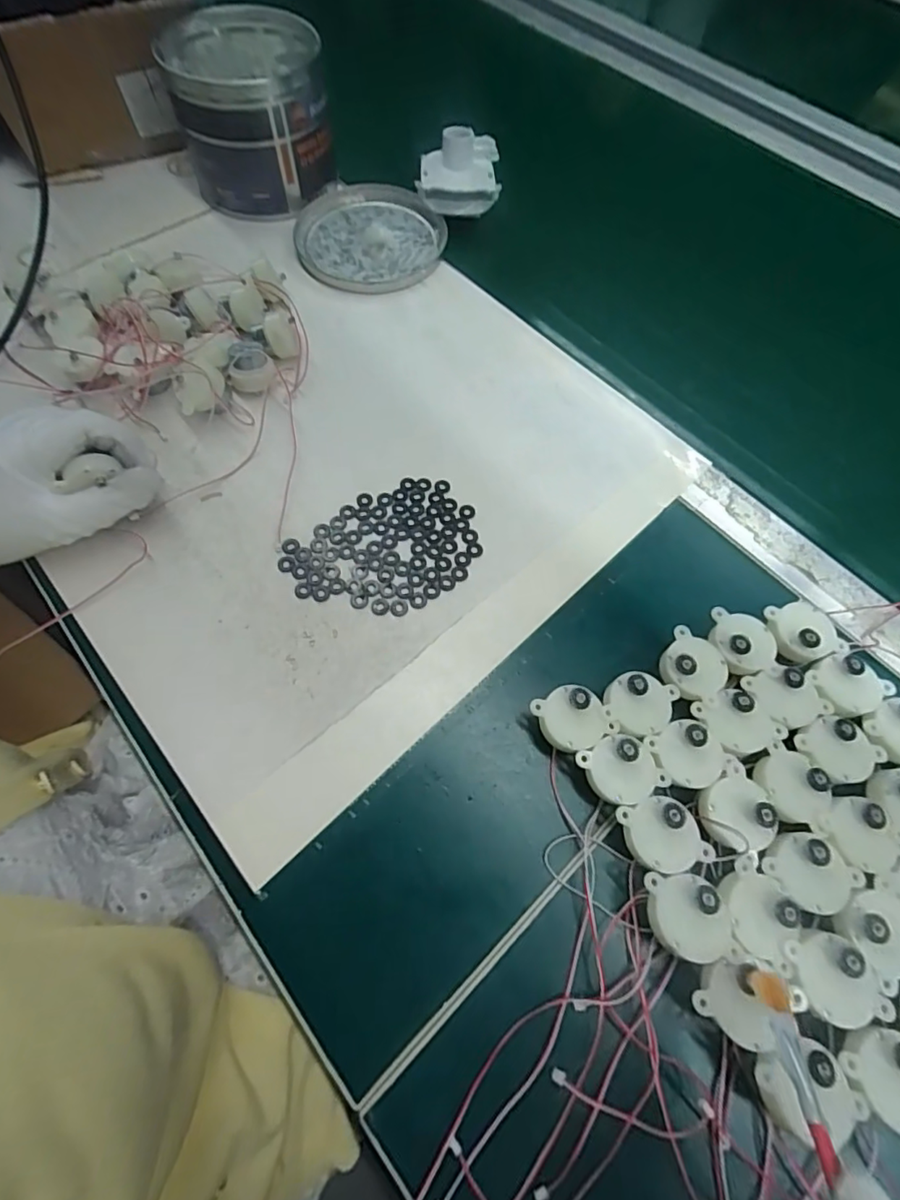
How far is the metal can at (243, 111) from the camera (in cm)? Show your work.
Edges: (243, 4), (243, 217)
Real size ≈ 18.9 cm
Apparent size = 217 − 4 = 213 px
Focal length ≈ 530 px
Depth = focal length × real size / apparent size = 530 × 18.9 / 213 = 47.0 cm
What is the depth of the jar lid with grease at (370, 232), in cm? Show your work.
Edges: (292, 238), (447, 238)
Real size ≈ 14.0 cm
Apparent size = 447 − 292 = 155 px
Depth = focal length × real size / apparent size = 530 × 14.0 / 155 = 47.9 cm
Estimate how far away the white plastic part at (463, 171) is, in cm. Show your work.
Edges: (458, 125), (458, 217)
Real size ≈ 8.6 cm
Apparent size = 217 − 125 = 92 px
Depth = focal length × real size / apparent size = 530 × 8.6 / 92 = 49.5 cm
